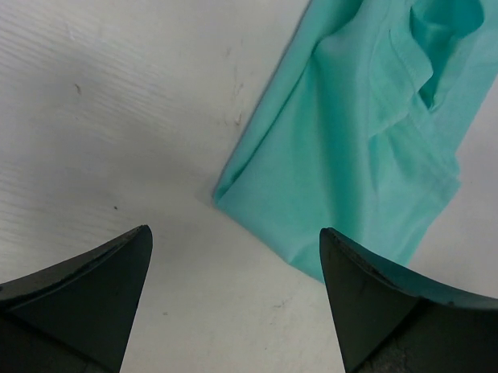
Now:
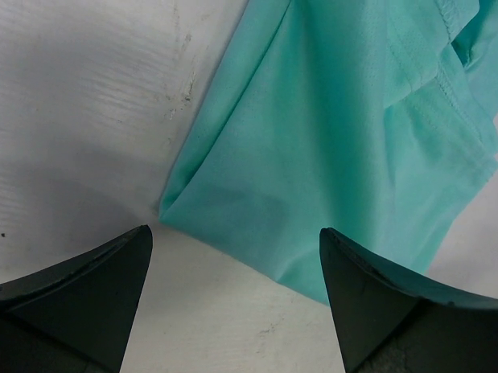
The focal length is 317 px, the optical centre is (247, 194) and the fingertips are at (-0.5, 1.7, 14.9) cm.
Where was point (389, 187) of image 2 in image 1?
[374, 191]
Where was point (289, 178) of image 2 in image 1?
[302, 184]
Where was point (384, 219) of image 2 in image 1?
[371, 213]
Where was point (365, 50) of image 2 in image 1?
[357, 97]
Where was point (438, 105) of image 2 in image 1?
[411, 136]
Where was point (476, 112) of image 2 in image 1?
[440, 143]
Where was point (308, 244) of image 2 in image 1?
[313, 235]
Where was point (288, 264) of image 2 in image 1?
[298, 250]
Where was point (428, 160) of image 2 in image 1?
[405, 176]
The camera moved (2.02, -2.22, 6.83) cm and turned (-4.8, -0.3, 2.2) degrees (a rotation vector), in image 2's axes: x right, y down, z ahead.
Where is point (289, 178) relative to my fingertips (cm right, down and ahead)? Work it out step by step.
In image 1: (302, 184)
Lens distortion: small
Corrected for the turn = (302, 184) rotated by (4.8, 0.3, -2.2) degrees = (303, 155)
Disparity in y = 155 - 178 = -23 px
Pixels from centre = 155 - 194 = -39 px
Depth = (focal length · move down - pixels from centre · move ahead) / disparity = (317 · (-2.22) - (-39) · 6.83) / (-23) = (-703.74 - (-266.37)) / (-23) = -437.37 / (-23) = 19.0 cm
Right of the camera = (x - centre x) · depth / focal length = (289 - 247) · 19.0 / 317 = 2.5 cm
Down from the camera = (y - centre y) · depth / focal length = (178 - 194) · 19.0 / 317 = -1.0 cm
Offset = (right, down, depth) - fingertips = (2.5, -1.0, 19.0) - (-0.5, 1.7, 14.9) = (3.0, -2.7, 4.1) cm
Between the fingers? no
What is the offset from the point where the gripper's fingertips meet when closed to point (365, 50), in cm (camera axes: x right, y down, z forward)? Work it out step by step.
In image 1: (357, 97)
Lens distortion: small
Corrected for the turn = (357, 97) rotated by (4.8, 0.3, -2.2) degrees = (358, 63)
Disparity in y = 63 - 50 = 13 px
Pixels from centre = 63 - 194 = -131 px
Depth = (focal length · move down - pixels from centre · move ahead) / disparity = (317 · (-2.22) - (-131) · 6.83) / 13 = (-703.74 - (-894.73)) / 13 = 190.99 / 13 = 14.7 cm
Right of the camera = (x - centre x) · depth / focal length = (365 - 247) · 14.7 / 317 = 5.5 cm
Down from the camera = (y - centre y) · depth / focal length = (50 - 194) · 14.7 / 317 = -6.7 cm
Offset = (right, down, depth) - fingertips = (5.5, -6.7, 14.7) - (-0.5, 1.7, 14.9) = (6.0, -8.4, -0.2) cm
Between the fingers? no
